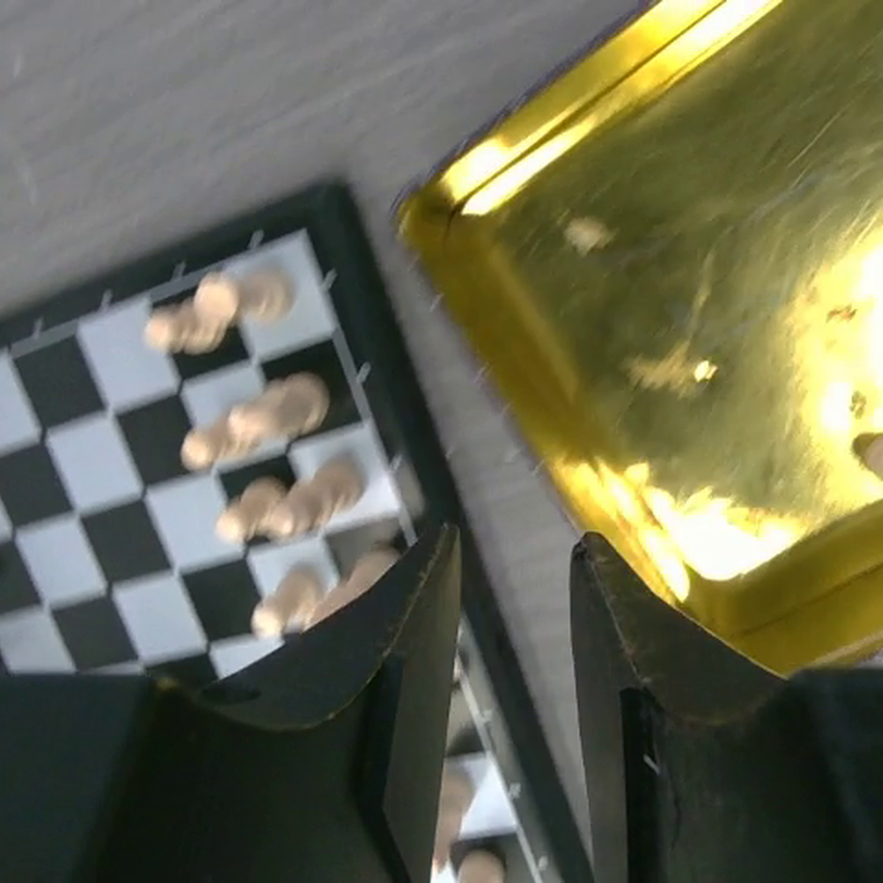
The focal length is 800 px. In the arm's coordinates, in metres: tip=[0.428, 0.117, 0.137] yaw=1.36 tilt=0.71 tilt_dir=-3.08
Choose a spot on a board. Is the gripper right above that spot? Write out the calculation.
Board: pixel (34, 418)
Spot straight below the gripper: (597, 438)
Gap right in the picture: about -0.209 m
Gap up in the picture: about 0.001 m
Picture right, in the arm's axes = (cos(yaw), sin(yaw)) = (cos(1.36), sin(1.36)) = (0.209, 0.978)
Picture up, in the arm's axes = (-sin(yaw), cos(yaw)) = (-0.978, 0.209)
Move = gap right * picture right + gap up * picture up = -0.209 * (0.209, 0.978) + 0.001 * (-0.978, 0.209) = (-0.045, -0.204) m
Goal = tip + move = (0.428, 0.117) + (-0.045, -0.204) = (0.383, -0.087) m
Distance to move = sqrt((-0.045)^2 + (-0.204)^2) = 0.209 m
Lined up (within 0.02 m)? 0.209 >= 0.02, so no
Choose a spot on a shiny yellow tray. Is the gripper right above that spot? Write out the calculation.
Shiny yellow tray: pixel (825, 197)
Spot straight below the gripper: (597, 438)
Gap right in the picture: about 0.065 m
Gap up in the picture: about 0.073 m
Picture right, in the arm's axes = (cos(yaw), sin(yaw)) = (cos(1.36), sin(1.36)) = (0.209, 0.978)
Picture up, in the arm's axes = (-sin(yaw), cos(yaw)) = (-0.978, 0.209)
Move = gap right * picture right + gap up * picture up = 0.065 * (0.209, 0.978) + 0.073 * (-0.978, 0.209) = (-0.058, 0.079) m
Goal = tip + move = (0.428, 0.117) + (-0.058, 0.079) = (0.370, 0.196) m
Distance to move = sqrt((-0.058)^2 + 0.079^2) = 0.098 m
Lined up (within 0.02 m)? 0.098 >= 0.02, so no
